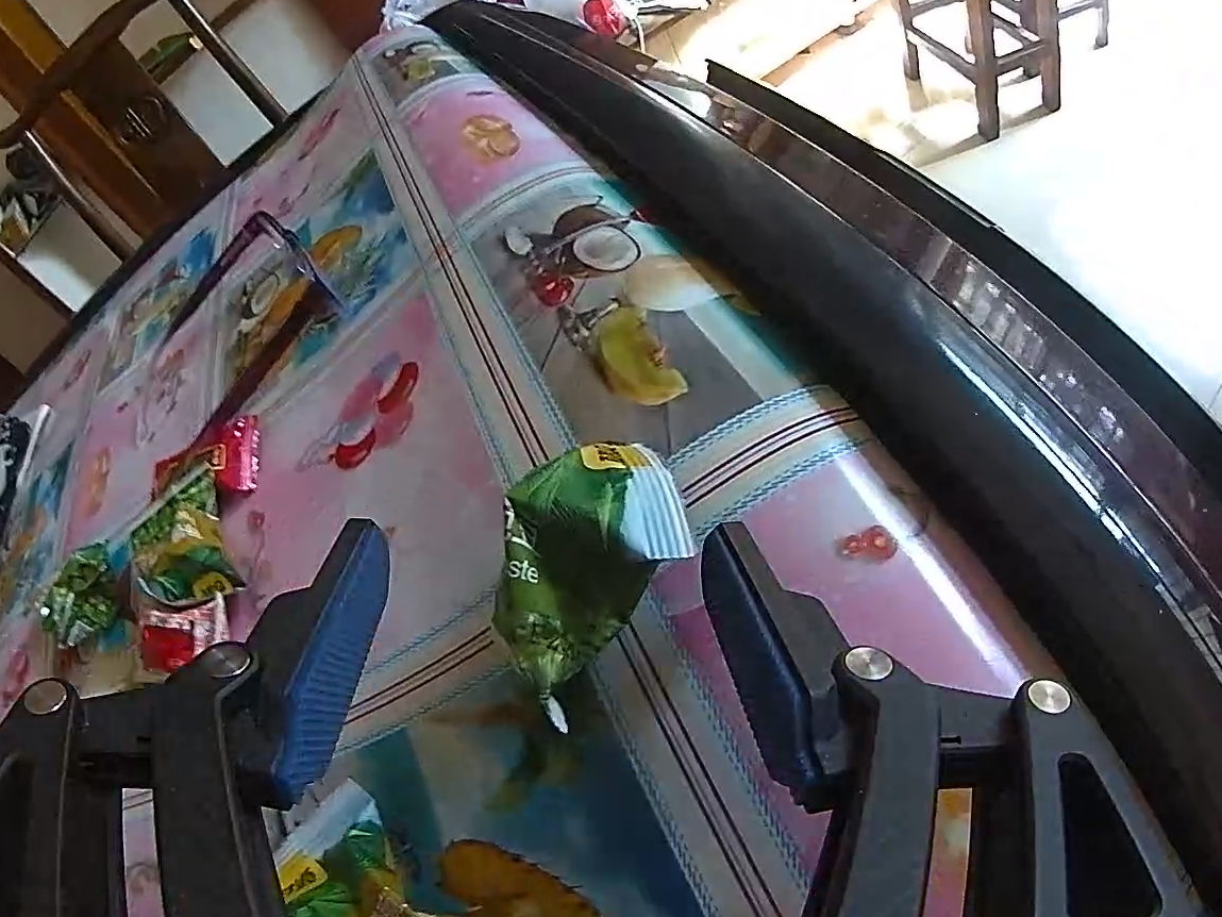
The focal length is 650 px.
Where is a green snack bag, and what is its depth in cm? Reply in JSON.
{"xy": [596, 518], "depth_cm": 11.6}
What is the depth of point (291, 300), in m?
0.318
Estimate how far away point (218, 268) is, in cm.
40.8
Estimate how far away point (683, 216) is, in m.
0.211
